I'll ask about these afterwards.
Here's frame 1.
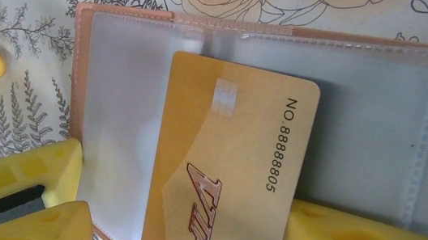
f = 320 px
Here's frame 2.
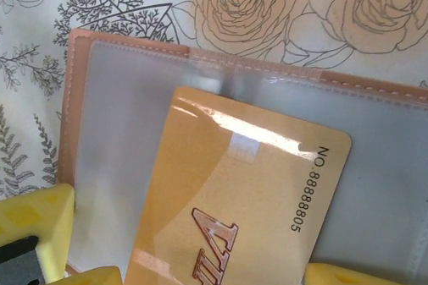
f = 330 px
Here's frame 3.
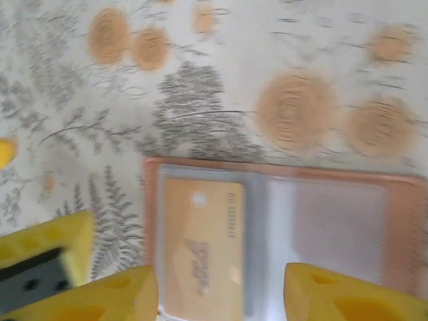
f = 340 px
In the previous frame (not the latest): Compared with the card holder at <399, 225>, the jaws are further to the left in the image.
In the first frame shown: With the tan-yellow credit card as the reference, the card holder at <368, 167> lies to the right in the picture.
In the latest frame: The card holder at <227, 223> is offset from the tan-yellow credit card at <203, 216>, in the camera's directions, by 1.4 cm to the right, 0.3 cm down and 0.8 cm back.
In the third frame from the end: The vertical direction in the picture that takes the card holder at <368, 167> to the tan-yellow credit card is up.
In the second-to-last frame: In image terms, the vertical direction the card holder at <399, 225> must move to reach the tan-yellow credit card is up.
